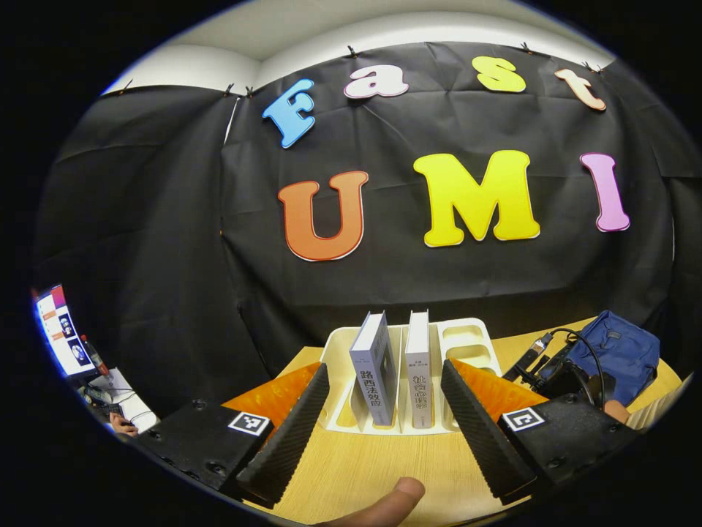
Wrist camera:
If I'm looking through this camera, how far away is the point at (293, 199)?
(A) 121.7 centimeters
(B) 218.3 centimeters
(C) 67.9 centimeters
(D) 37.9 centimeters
(C) 67.9 centimeters
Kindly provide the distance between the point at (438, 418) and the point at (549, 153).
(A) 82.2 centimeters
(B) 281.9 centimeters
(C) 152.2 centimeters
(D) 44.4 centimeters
(A) 82.2 centimeters
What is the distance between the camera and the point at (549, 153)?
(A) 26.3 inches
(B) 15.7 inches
(B) 15.7 inches
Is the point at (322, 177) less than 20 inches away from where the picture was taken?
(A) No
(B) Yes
(A) No
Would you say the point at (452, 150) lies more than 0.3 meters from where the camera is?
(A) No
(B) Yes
(B) Yes
